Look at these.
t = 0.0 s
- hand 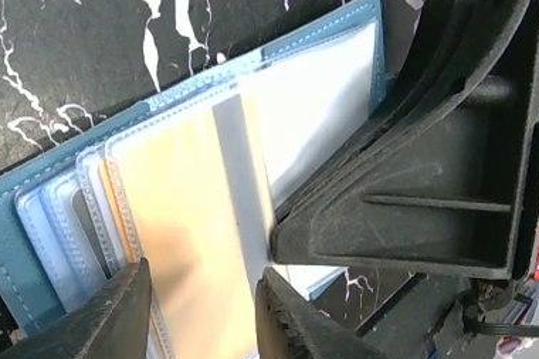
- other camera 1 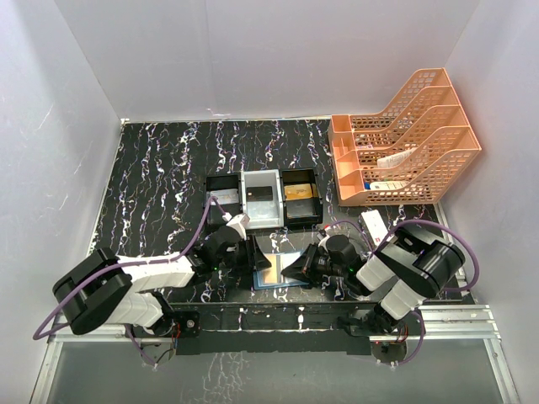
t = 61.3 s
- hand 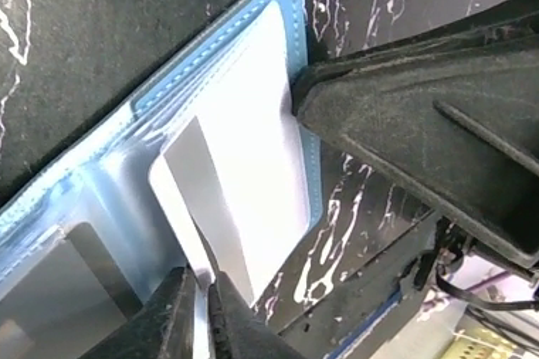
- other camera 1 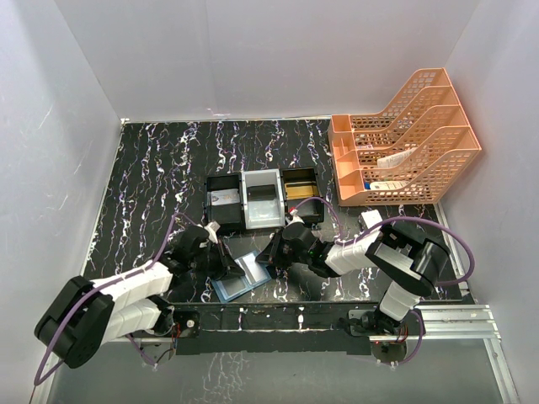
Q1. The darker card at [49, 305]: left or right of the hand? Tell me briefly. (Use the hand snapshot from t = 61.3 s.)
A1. Aligning the TCP with the darker card at [49, 305] requires a shift to the left.

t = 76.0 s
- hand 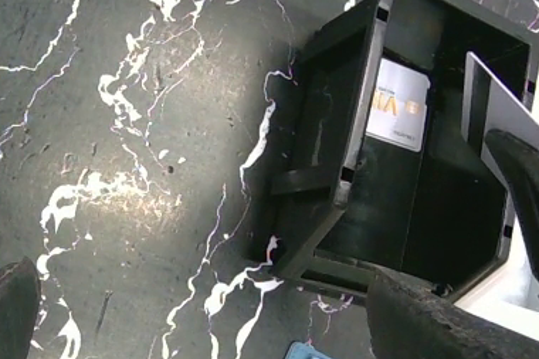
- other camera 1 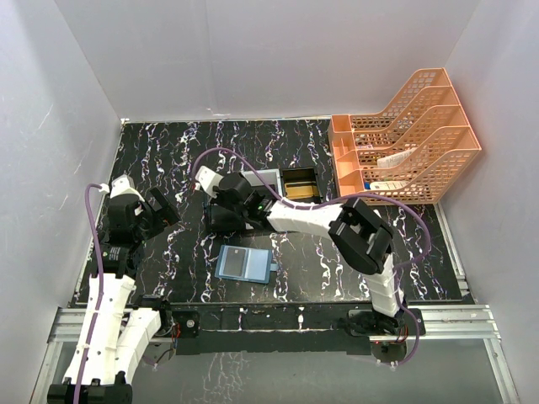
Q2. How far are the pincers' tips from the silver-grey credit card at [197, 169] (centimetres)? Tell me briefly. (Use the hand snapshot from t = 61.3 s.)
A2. Measured from the fingertips, the silver-grey credit card at [197, 169] is 3.2 cm away.

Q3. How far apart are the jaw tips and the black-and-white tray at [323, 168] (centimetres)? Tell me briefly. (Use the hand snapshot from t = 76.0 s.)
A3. The black-and-white tray at [323, 168] lies roughly 16.2 cm from the fingertips.

